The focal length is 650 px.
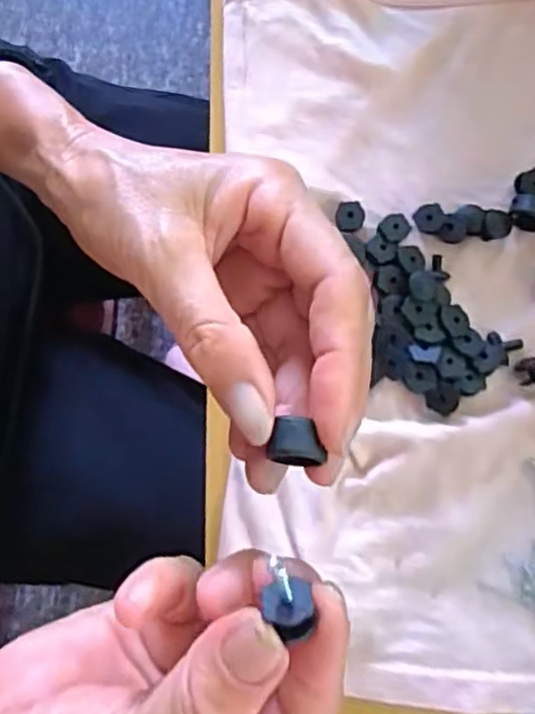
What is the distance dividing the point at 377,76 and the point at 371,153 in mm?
39

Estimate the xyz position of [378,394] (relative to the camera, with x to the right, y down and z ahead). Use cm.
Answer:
(4.6, 1.0, 31.2)

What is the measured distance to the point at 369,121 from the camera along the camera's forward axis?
30.8 centimetres

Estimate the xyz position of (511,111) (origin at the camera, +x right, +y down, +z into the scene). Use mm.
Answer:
(117, -122, 314)

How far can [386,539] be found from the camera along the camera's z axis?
31.6 centimetres

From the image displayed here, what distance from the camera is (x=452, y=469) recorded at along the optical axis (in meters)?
0.31

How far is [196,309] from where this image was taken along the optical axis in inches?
7.58

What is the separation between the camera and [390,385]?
311mm

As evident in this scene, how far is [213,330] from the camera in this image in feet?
0.62

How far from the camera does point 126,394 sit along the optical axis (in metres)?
0.45

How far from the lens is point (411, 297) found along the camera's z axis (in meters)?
0.30

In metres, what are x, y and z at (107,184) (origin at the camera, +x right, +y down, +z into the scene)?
(-0.055, -0.059, 0.208)

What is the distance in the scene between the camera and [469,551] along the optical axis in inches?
12.55
